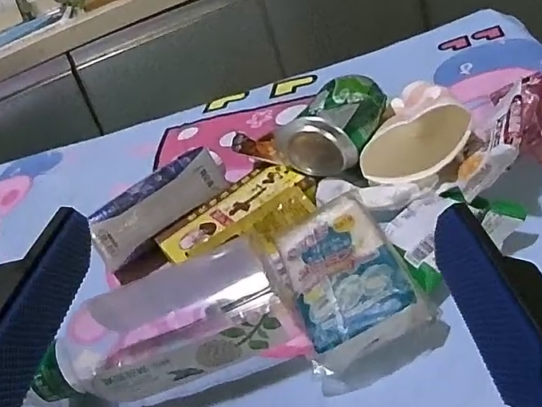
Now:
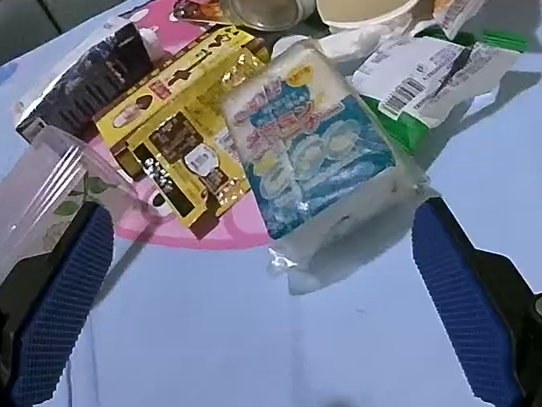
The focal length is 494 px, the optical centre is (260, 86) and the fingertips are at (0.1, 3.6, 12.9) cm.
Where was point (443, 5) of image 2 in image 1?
[465, 175]
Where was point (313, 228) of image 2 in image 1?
[349, 346]
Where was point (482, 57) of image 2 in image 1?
[492, 222]
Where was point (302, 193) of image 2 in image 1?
[343, 319]
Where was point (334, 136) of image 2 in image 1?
[370, 277]
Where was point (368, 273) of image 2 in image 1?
[388, 382]
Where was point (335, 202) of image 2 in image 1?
[369, 328]
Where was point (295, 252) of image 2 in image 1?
[333, 364]
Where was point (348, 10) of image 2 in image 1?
[385, 168]
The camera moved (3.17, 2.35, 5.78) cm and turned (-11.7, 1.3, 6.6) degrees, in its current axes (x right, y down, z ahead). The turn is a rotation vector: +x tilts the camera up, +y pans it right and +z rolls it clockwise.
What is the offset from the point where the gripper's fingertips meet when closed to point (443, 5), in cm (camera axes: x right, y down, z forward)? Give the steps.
In image 1: (465, 175)
Lens distortion: too large to triangulate
Depth by eye ≈ 25.0 cm
Right of the camera ≈ 9.8 cm
Down from the camera ≈ -4.4 cm
From the fingertips = (right, down, depth) − fingertips = (9.8, -4.4, 25.0) − (0.1, 3.6, 12.9) = (9.7, -8.0, 12.1) cm
Would the fingertips close on that exact spot? no
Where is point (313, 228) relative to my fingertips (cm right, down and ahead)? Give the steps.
In image 1: (349, 346)
Lens distortion: too large to triangulate
Depth by eye ≈ 19.4 cm
Right of the camera = (x − centre x) × depth ÷ focal length = (313 − 260) × 19.4 ÷ 494 = 2.1 cm
Down from the camera = (y − centre y) × depth ÷ focal length = (228 − 86) × 19.4 ÷ 494 = 5.6 cm
From the fingertips = (right, down, depth) − fingertips = (2.1, 5.6, 19.4) − (0.1, 3.6, 12.9) = (2.0, 2.0, 6.5) cm
Would the fingertips close on that exact spot? no
